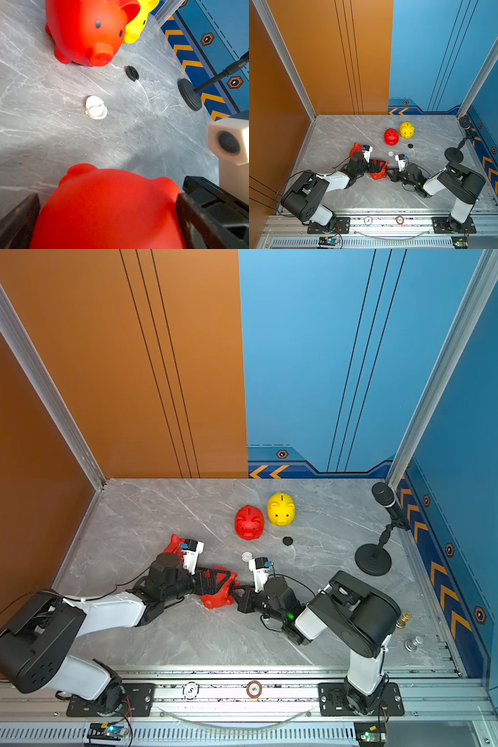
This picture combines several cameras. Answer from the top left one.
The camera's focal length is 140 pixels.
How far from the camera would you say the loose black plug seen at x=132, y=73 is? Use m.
0.312
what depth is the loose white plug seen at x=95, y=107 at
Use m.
0.202
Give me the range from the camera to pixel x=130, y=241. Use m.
0.068
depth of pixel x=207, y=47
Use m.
0.621
